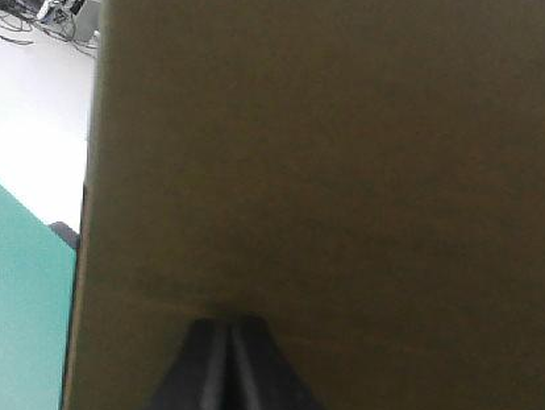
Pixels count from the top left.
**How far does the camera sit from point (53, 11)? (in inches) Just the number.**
171.3

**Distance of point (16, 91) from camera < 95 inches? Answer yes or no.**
No.

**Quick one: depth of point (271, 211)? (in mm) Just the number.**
112

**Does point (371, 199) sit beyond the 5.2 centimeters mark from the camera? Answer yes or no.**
Yes.

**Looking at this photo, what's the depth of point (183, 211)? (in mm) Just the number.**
112

